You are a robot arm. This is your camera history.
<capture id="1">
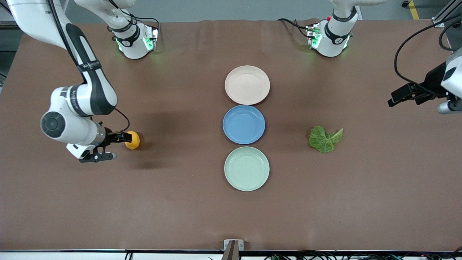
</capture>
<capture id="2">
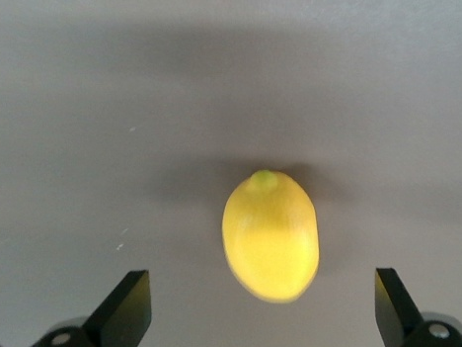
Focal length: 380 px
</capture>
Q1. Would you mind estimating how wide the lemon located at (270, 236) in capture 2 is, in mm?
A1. About 61 millimeters

